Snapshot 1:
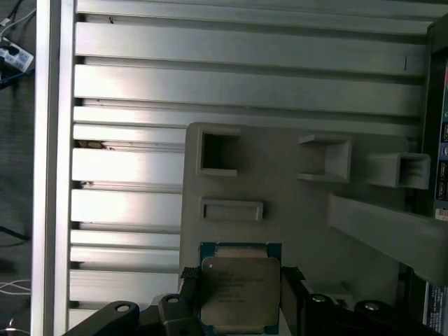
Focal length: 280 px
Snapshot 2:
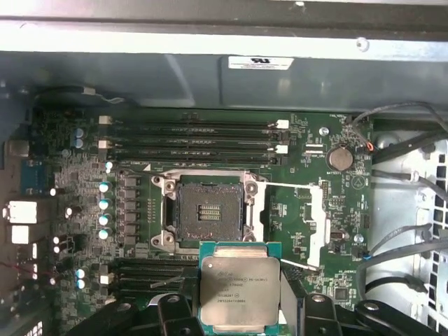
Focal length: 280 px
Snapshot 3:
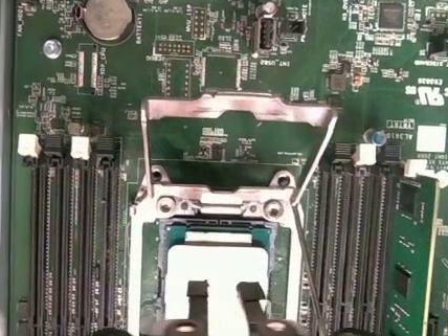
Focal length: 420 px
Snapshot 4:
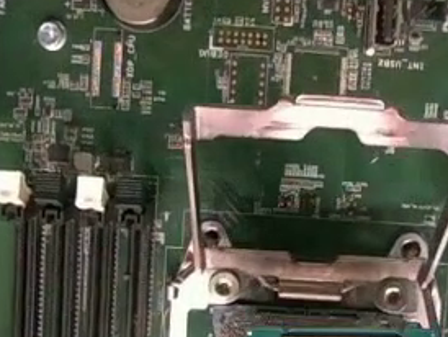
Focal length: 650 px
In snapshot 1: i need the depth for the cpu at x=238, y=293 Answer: 14.4 centimeters
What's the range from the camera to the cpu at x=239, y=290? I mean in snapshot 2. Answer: 14.6 centimeters
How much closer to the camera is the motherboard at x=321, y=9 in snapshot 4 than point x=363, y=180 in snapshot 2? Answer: 6.9 centimeters
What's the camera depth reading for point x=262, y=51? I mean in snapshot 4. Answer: 18.1 centimeters
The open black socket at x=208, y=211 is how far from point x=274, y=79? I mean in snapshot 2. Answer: 13.0 centimeters
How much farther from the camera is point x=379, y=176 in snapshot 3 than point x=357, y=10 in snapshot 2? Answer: 9.3 centimeters
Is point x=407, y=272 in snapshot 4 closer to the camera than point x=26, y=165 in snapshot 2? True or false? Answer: True
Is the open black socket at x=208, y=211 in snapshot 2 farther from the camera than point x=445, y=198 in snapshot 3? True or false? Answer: True
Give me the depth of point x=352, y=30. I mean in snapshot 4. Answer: 17.8 centimeters
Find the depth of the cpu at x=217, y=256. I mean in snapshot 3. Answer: 18.2 centimeters
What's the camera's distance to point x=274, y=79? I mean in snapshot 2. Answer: 16.0 centimeters
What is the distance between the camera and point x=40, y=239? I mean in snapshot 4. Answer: 18.7 centimeters
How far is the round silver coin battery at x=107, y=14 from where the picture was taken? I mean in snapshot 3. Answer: 16.7 centimeters
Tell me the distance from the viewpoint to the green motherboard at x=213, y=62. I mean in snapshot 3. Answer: 18.0 centimeters
